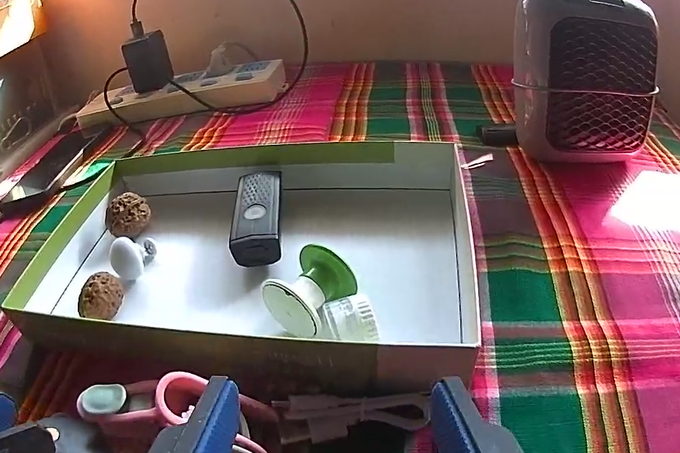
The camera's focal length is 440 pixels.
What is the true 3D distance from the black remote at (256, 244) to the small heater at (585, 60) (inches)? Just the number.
9.4

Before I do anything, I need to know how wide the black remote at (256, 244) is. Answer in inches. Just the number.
1.1

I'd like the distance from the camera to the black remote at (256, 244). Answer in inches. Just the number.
8.9

